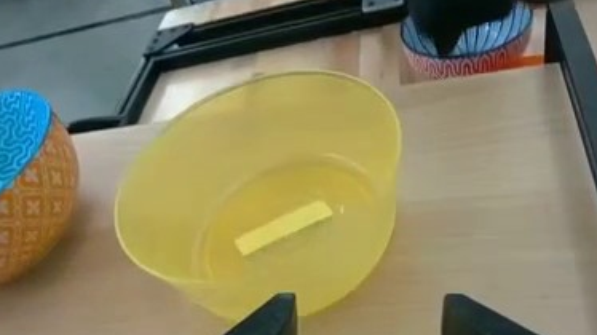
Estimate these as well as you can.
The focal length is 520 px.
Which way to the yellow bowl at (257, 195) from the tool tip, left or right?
left
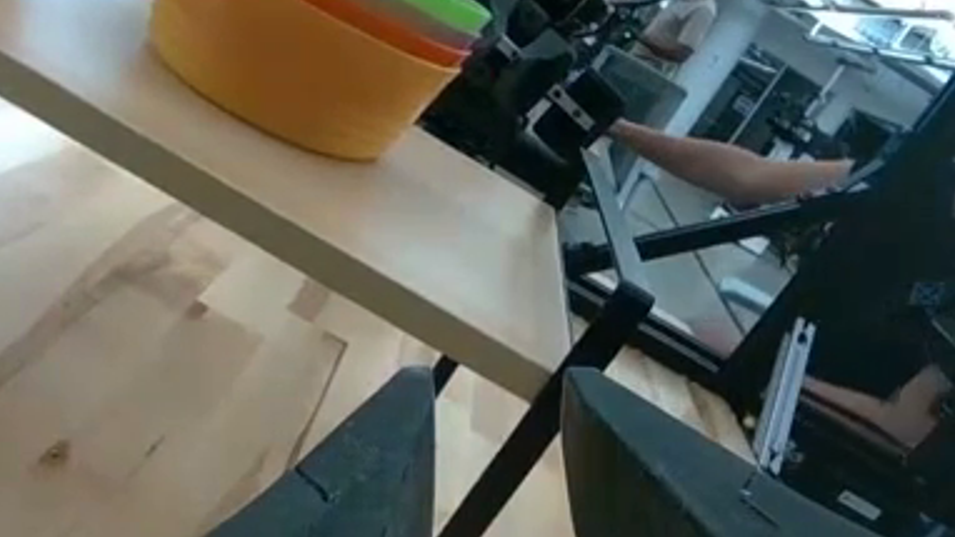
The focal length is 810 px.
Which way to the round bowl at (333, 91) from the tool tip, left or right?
left
